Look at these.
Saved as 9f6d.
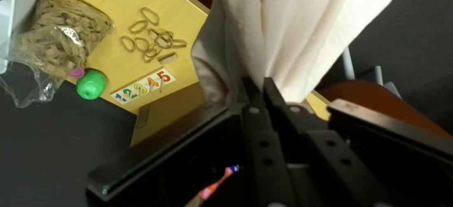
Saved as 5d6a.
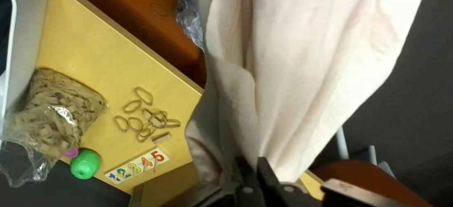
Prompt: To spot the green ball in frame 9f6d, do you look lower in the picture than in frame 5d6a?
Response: no

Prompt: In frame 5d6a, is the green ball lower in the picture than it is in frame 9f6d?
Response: yes

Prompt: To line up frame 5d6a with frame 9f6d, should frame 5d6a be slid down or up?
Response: up

